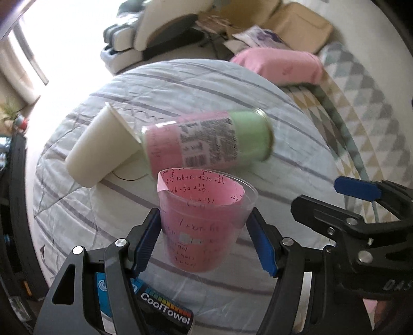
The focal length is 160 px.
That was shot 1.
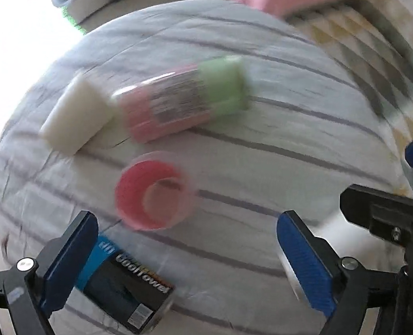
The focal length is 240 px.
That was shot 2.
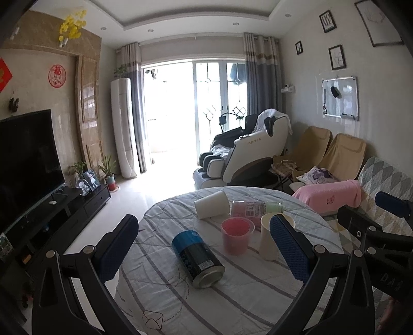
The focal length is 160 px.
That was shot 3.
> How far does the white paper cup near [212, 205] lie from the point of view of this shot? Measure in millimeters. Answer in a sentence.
The camera sees the white paper cup near [212, 205] at a depth of 418 mm.
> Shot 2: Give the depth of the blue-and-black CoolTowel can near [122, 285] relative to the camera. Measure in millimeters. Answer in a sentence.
Measured from the camera, the blue-and-black CoolTowel can near [122, 285] is 181 mm away.
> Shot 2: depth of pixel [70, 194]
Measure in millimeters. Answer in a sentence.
Pixel [70, 194] has a depth from the camera of 259 mm.
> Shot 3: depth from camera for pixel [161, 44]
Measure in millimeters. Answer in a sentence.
The depth of pixel [161, 44] is 2189 mm.
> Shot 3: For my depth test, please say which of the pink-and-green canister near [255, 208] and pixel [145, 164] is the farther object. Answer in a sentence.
For the pink-and-green canister near [255, 208] versus pixel [145, 164], the deeper object is pixel [145, 164].
